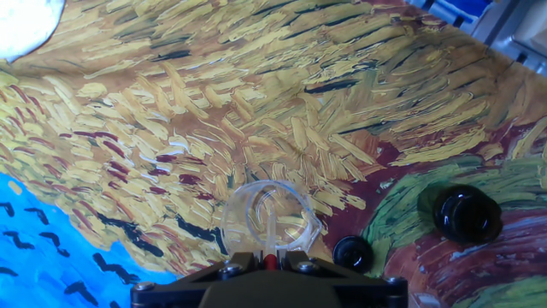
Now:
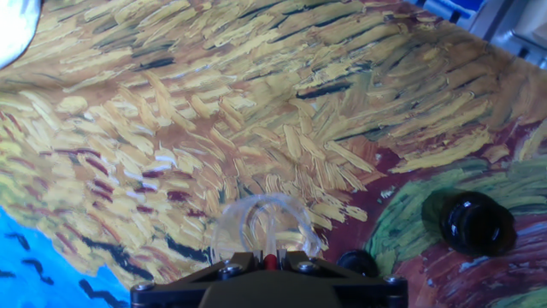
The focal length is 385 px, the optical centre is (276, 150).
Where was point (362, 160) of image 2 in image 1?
[364, 153]
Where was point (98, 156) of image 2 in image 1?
[115, 139]
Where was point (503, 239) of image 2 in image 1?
[490, 229]
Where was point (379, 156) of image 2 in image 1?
[380, 149]
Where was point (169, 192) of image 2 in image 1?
[181, 176]
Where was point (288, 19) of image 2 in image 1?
[300, 17]
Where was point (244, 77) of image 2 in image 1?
[256, 71]
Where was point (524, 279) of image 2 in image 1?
[510, 270]
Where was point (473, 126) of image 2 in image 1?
[471, 125]
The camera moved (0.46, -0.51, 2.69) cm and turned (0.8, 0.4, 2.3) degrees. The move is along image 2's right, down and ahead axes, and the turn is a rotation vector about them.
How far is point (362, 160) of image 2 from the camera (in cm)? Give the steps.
Match in image 1: (364, 153)
Lens distortion: small
With the camera's turn undone = (364, 153) rotated by (-0.8, -0.4, -2.3) degrees = (361, 155)
Shift in y = 155 - 160 = -5 px, too small to triangulate
Depth ≈ 41.9 cm
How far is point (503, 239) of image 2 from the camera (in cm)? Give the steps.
Match in image 1: (490, 229)
Lens distortion: small
With the camera's turn undone = (490, 229) rotated by (-0.8, -0.4, -2.3) degrees = (490, 226)
Shift in x = 490 - 503 = -13 px
Pixels from centre = 490 - 276 = 214 px
Depth = (focal length · move right - pixels from centre · move ahead) / shift = (385 · 0.46 - 214 · 2.69) / (-13) = (177.1 - 575.66) / (-13) = -398.56 / (-13) = 30.7 cm
